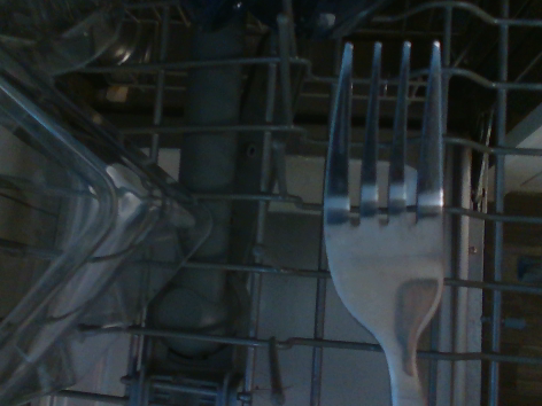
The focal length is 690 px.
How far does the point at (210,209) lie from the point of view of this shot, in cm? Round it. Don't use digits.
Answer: twenty-eight centimetres
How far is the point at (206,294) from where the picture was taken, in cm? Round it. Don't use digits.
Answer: twenty-eight centimetres
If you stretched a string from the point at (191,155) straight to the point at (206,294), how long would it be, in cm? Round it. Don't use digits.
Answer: six centimetres
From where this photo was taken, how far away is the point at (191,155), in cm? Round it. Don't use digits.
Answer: twenty-nine centimetres
